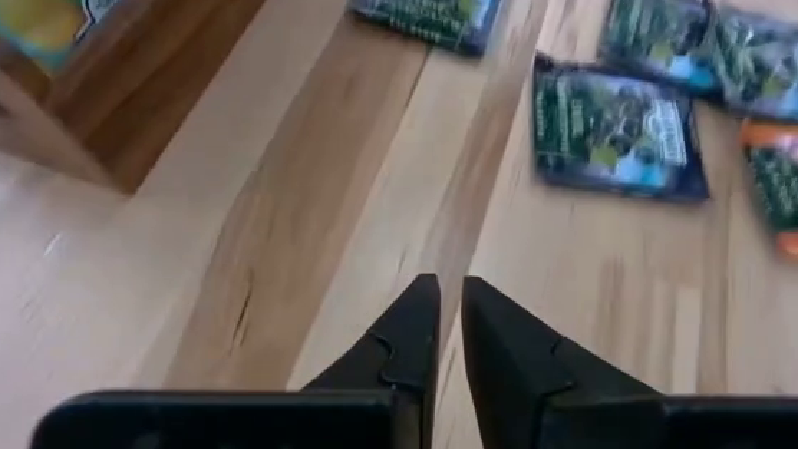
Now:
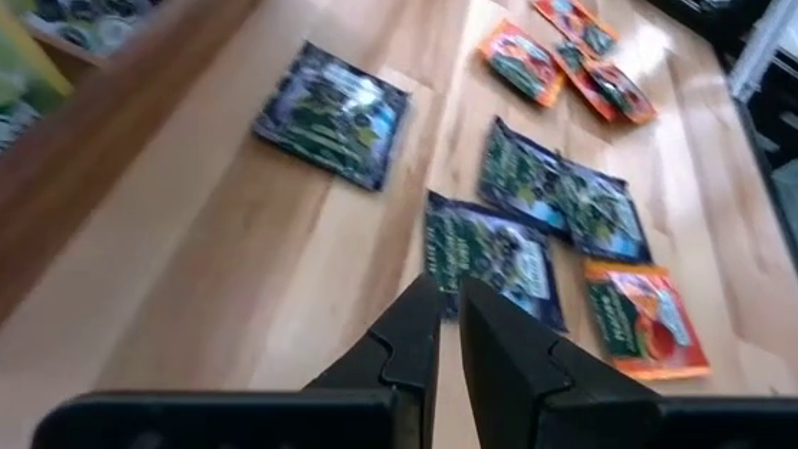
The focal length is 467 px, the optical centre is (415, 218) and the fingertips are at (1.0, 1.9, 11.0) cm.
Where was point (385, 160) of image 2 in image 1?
[487, 26]
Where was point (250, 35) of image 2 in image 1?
out of view
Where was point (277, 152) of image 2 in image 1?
[373, 28]
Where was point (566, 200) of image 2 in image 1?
[717, 53]
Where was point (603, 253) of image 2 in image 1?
[771, 111]
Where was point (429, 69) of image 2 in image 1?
out of view
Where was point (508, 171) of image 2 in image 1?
[639, 26]
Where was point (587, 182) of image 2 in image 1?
[751, 32]
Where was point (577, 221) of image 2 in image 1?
[733, 77]
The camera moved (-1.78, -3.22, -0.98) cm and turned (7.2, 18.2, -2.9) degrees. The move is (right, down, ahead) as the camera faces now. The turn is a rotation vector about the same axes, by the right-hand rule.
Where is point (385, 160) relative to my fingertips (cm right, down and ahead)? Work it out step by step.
In image 1: (487, 26)
Lens distortion: small
Corrected for the turn = (487, 26) rotated by (-7.2, -18.2, 2.9) degrees = (345, 92)
Shift in y = 92 - 160 = -68 px
Pixels from centre = 92 - 218 = -126 px
Depth = (focal length · move down - pixels from centre · move ahead) / shift = (467 · (-3.22) - (-126) · (-0.98)) / (-68) = (-1503.74 - 123.48) / (-68) = -1627.22 / (-68) = 23.9 cm
Right of the camera = (x - centre x) · depth / focal length = (385 - 415) · 23.9 / 467 = -1.5 cm
Down from the camera = (y - centre y) · depth / focal length = (160 - 218) · 23.9 / 467 = -3.0 cm
From the fingertips = (right, down, depth) - fingertips = (-1.5, -3.0, 23.9) - (1.0, 1.9, 11.0) = (-2.5, -4.9, 12.9) cm
Would closing now pinch that exact spot? no
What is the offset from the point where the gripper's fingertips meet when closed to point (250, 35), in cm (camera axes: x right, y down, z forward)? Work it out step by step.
In image 1: out of view, so can't triangulate
Depth ≈ 24.1 cm
Right of the camera ≈ -8.6 cm
Down from the camera ≈ -9.6 cm
From the fingertips = (right, down, depth) - fingertips = (-8.6, -9.6, 24.1) - (1.0, 1.9, 11.0) = (-9.6, -11.5, 13.1) cm
Would closing now pinch that exact spot? no
